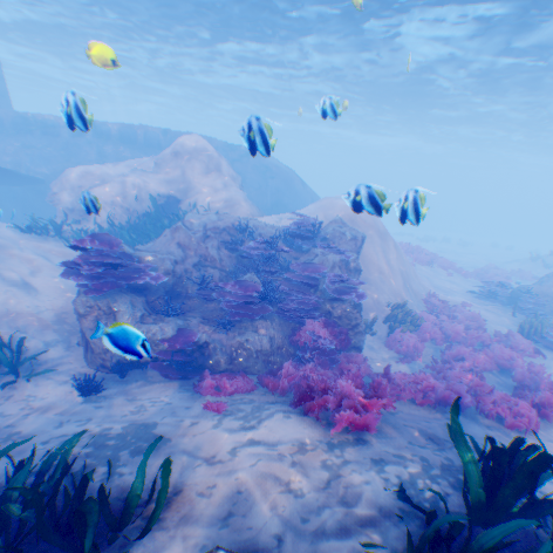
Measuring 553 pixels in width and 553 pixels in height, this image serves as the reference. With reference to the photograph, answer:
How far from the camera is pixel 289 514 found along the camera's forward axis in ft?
12.0

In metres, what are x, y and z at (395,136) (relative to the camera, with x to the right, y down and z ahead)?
(16.39, -19.00, 53.43)

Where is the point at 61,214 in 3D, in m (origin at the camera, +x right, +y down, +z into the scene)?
(-8.56, -2.37, 15.19)

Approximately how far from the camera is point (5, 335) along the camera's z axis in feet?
27.8

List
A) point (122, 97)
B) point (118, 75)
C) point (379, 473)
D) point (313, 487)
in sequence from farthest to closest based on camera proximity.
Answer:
1. point (122, 97)
2. point (118, 75)
3. point (379, 473)
4. point (313, 487)

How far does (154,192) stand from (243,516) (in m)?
13.9

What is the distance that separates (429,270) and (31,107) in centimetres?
7852

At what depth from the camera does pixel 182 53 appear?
28957 mm

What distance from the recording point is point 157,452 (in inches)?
188

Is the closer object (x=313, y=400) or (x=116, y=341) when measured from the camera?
(x=116, y=341)

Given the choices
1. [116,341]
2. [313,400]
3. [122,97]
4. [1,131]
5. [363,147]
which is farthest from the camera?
[363,147]

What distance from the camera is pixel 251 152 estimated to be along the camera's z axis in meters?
5.37

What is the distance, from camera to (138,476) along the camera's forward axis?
363 centimetres

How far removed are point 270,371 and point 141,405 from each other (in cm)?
254

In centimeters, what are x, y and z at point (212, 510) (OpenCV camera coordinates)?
(-66, 243, 370)

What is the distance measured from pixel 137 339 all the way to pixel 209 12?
23.6 meters

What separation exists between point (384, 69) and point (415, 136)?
2725 centimetres

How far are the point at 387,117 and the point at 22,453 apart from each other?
44656 millimetres

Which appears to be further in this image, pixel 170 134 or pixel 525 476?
pixel 170 134

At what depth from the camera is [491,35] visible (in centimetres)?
1990

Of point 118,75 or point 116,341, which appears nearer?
point 116,341

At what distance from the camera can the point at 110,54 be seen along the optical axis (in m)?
8.64

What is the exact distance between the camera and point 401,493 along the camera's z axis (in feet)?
13.2
